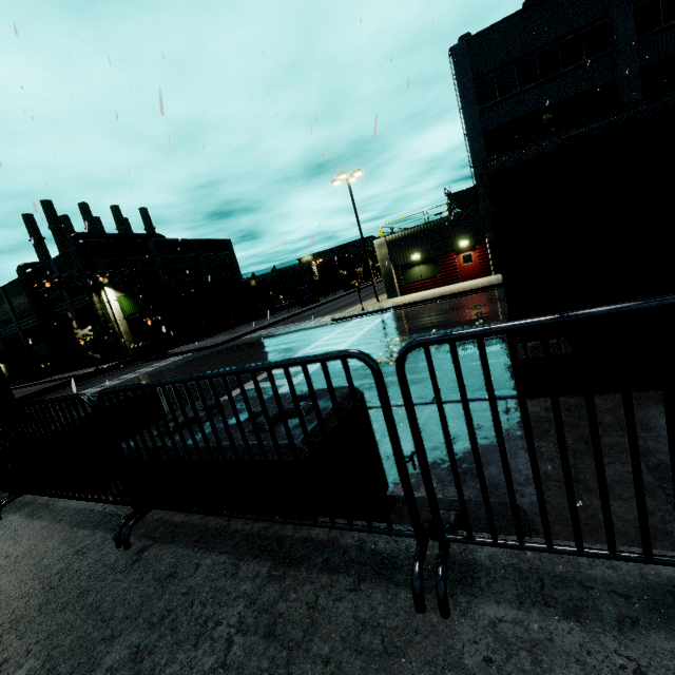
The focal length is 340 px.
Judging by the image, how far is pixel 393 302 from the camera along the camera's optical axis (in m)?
24.7

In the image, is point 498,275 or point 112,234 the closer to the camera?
point 498,275

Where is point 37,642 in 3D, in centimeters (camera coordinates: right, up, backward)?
(-143, -146, -161)

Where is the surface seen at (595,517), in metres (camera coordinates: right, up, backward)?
(2.35, -1.64, -3.07)

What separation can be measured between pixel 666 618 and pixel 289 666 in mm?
1245

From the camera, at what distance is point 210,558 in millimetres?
1854

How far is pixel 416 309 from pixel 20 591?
1948 cm

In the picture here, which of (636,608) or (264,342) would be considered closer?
(636,608)

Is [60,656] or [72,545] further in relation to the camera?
[72,545]

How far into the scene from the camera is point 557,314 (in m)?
0.99

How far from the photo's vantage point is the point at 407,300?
77.5 ft

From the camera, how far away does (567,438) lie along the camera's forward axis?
14.0 ft

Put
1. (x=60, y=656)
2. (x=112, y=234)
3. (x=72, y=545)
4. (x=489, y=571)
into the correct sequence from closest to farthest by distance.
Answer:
(x=489, y=571), (x=60, y=656), (x=72, y=545), (x=112, y=234)

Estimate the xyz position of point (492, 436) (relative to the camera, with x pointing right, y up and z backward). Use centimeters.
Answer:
(218, -139, -476)

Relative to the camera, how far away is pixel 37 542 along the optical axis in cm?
251

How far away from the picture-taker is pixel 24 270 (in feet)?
152

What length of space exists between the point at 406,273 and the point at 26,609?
1062 inches

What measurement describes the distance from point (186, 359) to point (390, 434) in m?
28.9

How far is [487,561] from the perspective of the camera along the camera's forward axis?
55.0 inches

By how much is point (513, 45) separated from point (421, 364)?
75.7ft

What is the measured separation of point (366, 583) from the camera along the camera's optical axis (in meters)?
1.45

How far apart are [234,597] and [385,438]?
13.7 feet

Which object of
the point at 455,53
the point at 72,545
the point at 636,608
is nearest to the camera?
the point at 636,608
